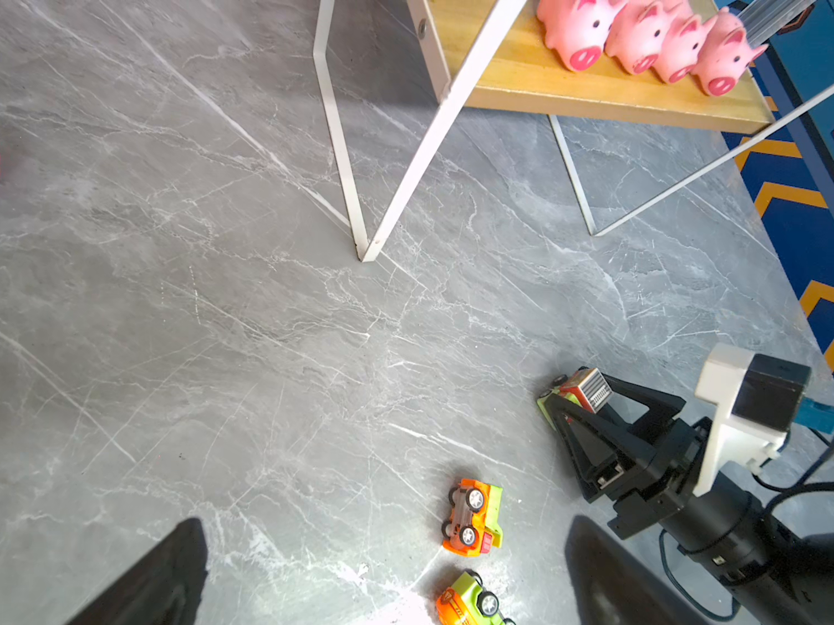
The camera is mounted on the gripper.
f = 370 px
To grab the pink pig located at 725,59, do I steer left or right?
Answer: right
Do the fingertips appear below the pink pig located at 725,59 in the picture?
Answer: yes
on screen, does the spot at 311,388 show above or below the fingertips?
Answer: above
